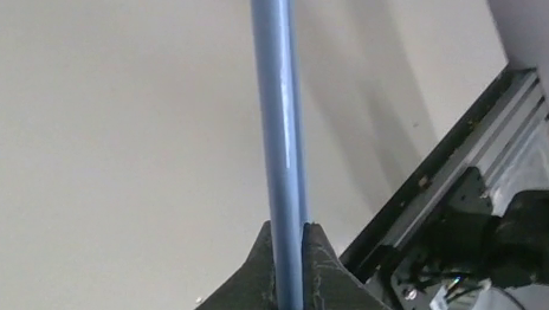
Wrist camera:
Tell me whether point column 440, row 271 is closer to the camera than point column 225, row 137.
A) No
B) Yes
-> A
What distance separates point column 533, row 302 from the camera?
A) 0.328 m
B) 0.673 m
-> B
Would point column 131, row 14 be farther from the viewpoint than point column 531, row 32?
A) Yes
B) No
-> B
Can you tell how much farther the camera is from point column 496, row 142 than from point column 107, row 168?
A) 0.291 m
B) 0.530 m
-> A
